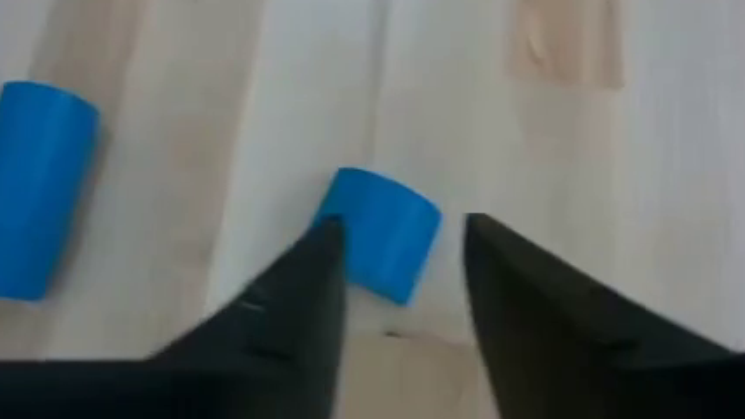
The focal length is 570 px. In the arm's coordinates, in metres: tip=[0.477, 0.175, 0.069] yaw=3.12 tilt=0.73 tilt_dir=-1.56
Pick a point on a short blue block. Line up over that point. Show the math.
Short blue block: at (381, 236)
Where the gripper would land: (405, 287)
Error right in the image ≈ -0.007 m
Error up in the image ≈ 0.014 m
Image right, in the arm's axes = (cos(yaw), sin(yaw)) = (cos(3.12), sin(3.12)) = (-1.000, 0.022)
Image up, in the arm's axes = (-sin(yaw), cos(yaw)) = (-0.022, -1.000)
Move = error right · image right + error up · image up = -0.007 · (-1.000, 0.022) + 0.014 · (-0.022, -1.000) = (0.007, -0.014) m
New position = tip + move = (0.477, 0.175) + (0.007, -0.014) = (0.484, 0.161) m
Length of the move = √(0.007² + (-0.014)²) = 0.016 m
Lined up before the move (within 0.02 m)? 0.016 < 0.02, so yes
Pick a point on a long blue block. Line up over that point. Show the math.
Long blue block: at (14, 191)
Where the gripper would land: (405, 287)
Error right in the image ≈ -0.111 m
Error up in the image ≈ 0.024 m
Image right, in the arm's axes = (cos(yaw), sin(yaw)) = (cos(3.12), sin(3.12)) = (-1.000, 0.022)
Image up, in the arm's axes = (-sin(yaw), cos(yaw)) = (-0.022, -1.000)
Move = error right · image right + error up · image up = -0.111 · (-1.000, 0.022) + 0.024 · (-0.022, -1.000) = (0.110, -0.026) m
New position = tip + move = (0.477, 0.175) + (0.110, -0.026) = (0.587, 0.149) m
Length of the move = √(0.110² + (-0.026)²) = 0.113 m
Lined up before the move (within 0.02 m)? 0.113 ≥ 0.02, so no
